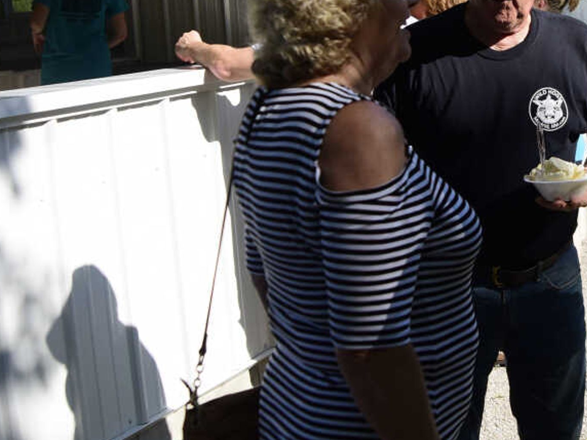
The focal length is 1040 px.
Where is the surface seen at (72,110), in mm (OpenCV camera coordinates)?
(-708, -368, 3612)

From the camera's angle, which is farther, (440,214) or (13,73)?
(13,73)

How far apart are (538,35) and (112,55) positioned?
15.7ft

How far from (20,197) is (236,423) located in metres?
1.55

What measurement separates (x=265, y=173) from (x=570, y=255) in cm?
148

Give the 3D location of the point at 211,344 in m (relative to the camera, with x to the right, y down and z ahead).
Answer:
(-0.31, 0.49, 4.47)

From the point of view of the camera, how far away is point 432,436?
5.82 ft

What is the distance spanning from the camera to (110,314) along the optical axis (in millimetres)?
3857

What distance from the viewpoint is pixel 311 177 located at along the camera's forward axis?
172cm

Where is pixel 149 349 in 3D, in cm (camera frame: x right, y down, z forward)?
(-50, 46, 408)

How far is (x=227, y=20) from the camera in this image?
26.8 ft

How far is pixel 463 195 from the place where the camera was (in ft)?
9.54

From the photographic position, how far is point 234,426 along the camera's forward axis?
215 cm

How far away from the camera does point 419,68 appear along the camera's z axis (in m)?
2.95

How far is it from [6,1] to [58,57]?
1304mm

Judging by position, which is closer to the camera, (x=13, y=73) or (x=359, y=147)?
(x=359, y=147)

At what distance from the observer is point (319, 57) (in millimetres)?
1801

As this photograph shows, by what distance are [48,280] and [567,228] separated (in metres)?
1.67

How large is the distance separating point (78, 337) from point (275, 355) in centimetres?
182

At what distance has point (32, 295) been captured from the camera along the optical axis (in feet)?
11.5
